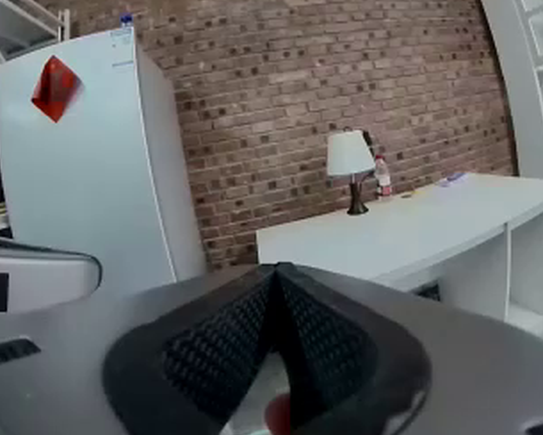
Q1. I'm wondering how far the desk at (419, 230) is from point (41, 102). Tell me briefly.
A1. About 1.21 metres.

